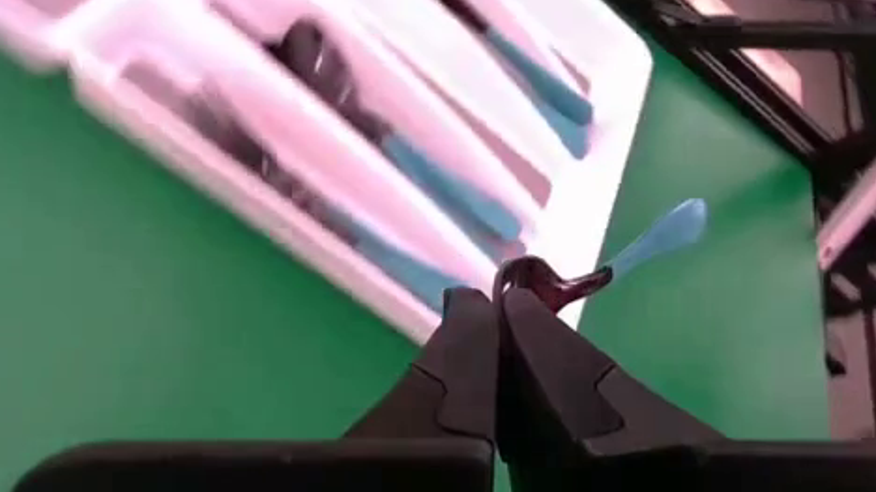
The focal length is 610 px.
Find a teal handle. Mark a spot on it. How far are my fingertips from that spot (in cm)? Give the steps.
Where the fingertips would meet: at (503, 317), depth ~ 11.0 cm
Teal handle: at (455, 195), depth ~ 36.0 cm
Forward = object depth - fingertip depth = 36.0 - 11.0 = 25.0 cm
Right of the fingertips ~ -0.5 cm
Down from the fingertips ~ -2.9 cm
Distance = sqrt(forward**2 + right**2 + down**2) = sqrt(25.0**2 + (-0.5)**2 + (-2.9)**2) = 25.2 cm
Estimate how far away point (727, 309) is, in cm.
46.7
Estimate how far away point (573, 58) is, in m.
0.47
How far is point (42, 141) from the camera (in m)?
0.26
